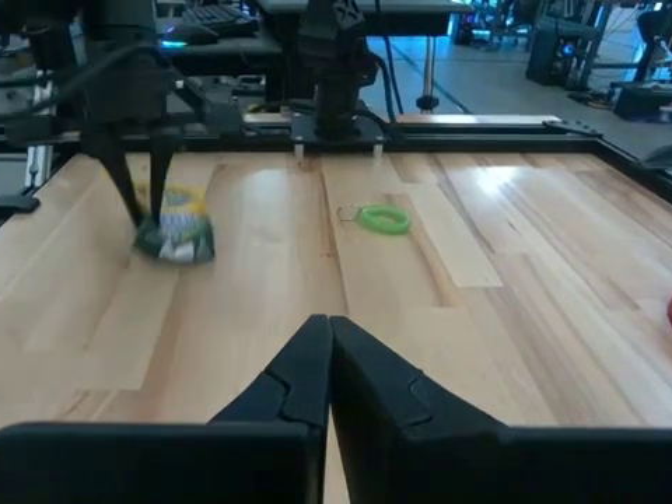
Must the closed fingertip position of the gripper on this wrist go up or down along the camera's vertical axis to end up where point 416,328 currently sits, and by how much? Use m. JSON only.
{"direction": "down", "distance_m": 0.037}

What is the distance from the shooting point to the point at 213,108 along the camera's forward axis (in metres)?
0.361

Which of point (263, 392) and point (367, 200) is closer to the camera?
point (263, 392)

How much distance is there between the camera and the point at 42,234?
0.414 meters

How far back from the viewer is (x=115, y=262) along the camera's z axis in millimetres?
384

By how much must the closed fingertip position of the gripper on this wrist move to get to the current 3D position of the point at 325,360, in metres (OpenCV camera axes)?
(-0.001, 0.000, -0.031)

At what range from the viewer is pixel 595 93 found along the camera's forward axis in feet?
13.591

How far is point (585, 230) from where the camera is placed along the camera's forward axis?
482 millimetres

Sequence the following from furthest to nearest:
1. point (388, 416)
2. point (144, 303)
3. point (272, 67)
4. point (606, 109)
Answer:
point (606, 109) > point (272, 67) > point (144, 303) > point (388, 416)

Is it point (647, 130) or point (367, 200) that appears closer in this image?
point (367, 200)

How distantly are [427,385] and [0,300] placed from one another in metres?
0.381

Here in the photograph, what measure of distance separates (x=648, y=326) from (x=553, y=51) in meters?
4.891

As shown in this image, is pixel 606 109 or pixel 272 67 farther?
pixel 606 109

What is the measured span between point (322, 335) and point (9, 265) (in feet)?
1.307

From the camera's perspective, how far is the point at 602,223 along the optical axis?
496 mm

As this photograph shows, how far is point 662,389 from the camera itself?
1.003ft

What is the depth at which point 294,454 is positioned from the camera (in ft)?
0.115

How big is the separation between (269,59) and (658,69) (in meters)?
4.343

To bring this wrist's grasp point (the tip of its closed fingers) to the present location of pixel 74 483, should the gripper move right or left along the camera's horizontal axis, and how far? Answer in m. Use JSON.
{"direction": "left", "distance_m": 0.021}

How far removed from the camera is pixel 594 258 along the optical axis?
0.436 metres

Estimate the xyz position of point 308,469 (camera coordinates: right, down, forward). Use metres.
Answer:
(-0.002, 0.018, 0.037)

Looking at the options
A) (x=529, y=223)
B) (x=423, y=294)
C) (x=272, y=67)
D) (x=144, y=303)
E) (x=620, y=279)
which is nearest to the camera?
(x=144, y=303)

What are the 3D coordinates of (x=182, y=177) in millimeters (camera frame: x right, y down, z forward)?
(-189, -92, 541)

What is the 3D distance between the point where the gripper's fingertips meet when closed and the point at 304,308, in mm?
241

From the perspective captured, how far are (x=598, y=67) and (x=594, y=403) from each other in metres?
4.911

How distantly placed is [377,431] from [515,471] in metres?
0.032

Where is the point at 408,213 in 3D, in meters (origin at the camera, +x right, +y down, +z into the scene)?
(0.075, -0.041, 0.491)
